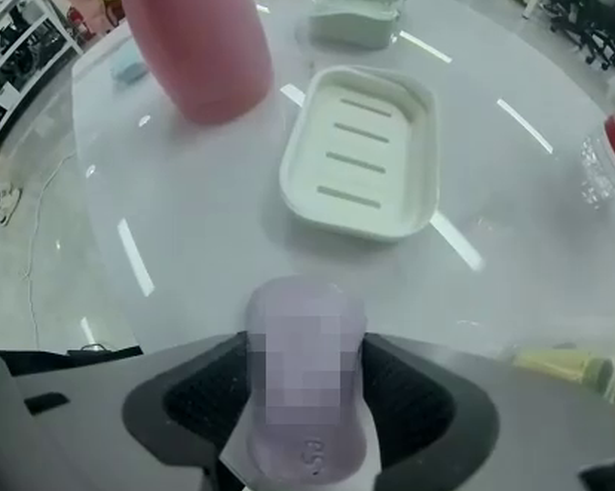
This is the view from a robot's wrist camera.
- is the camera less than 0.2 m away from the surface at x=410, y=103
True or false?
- True.
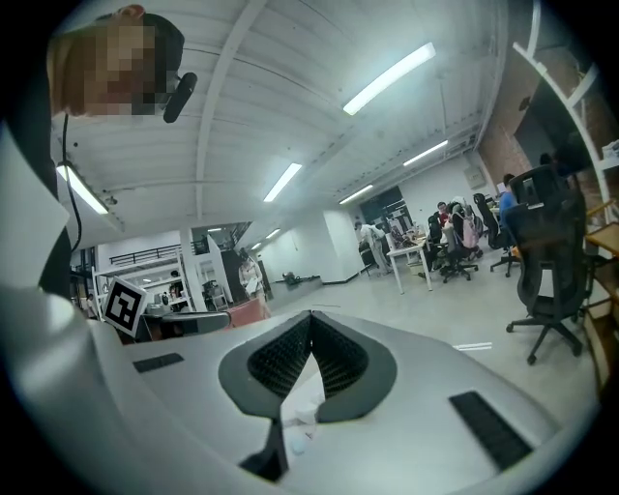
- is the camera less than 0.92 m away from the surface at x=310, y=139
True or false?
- False.
